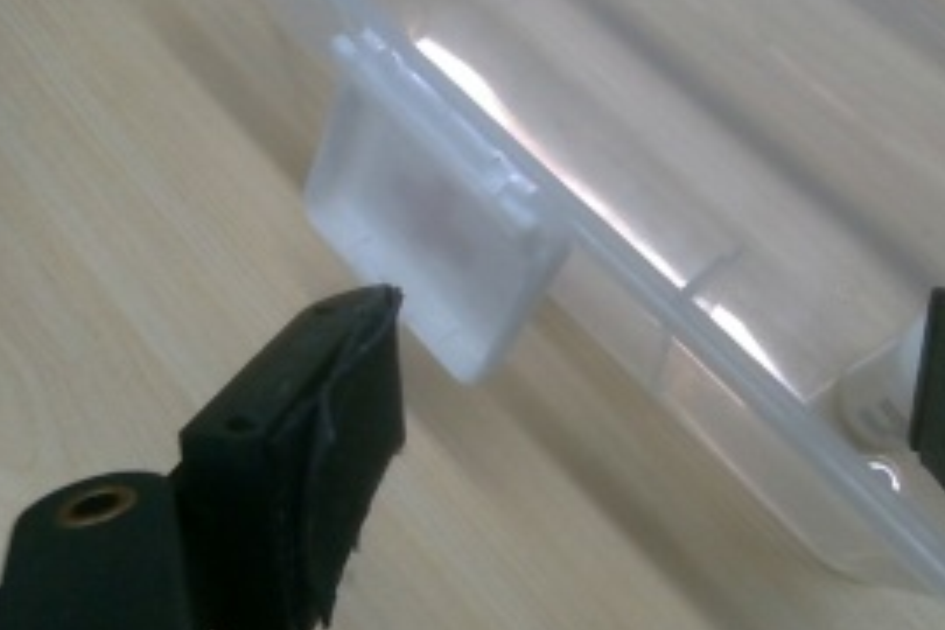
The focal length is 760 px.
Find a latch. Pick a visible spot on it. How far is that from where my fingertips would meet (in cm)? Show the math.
Where the fingertips would meet: pixel (646, 324), depth ≈ 11.2 cm
Latch: pixel (432, 218), depth ≈ 18.1 cm
Ahead = object depth − fingertip depth = 18.1 − 11.2 = 6.9 cm
Right of the fingertips ≈ -4.6 cm
Down from the fingertips ≈ -2.1 cm
Straight-line distance = √(ahead² + right² + down²) = √(6.9² + (-4.6)² + (-2.1)²) = 8.6 cm
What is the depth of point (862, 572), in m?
0.217
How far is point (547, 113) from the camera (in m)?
0.264
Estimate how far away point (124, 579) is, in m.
0.056
